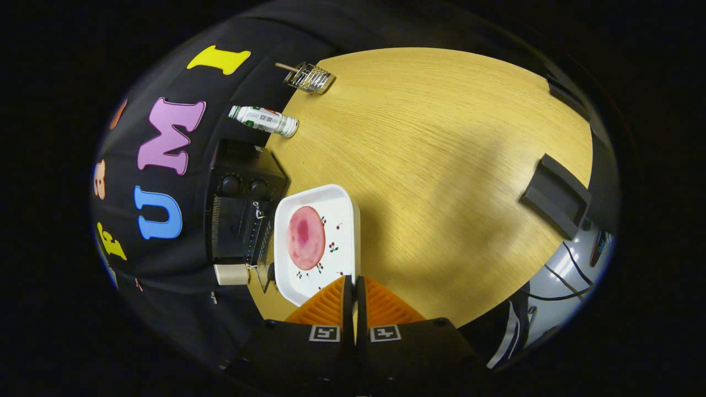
(1) In the actual world, the white tray at pixel [317, 243] is how far from point [247, 90]? A rough figure will do. Spell it out.
Solution: thirty-one inches
(2) If you stretched a string from the worktop at pixel [441, 165] straight to point [474, 101], how long would it be? A rough figure will do. Spell it out.
Solution: five inches
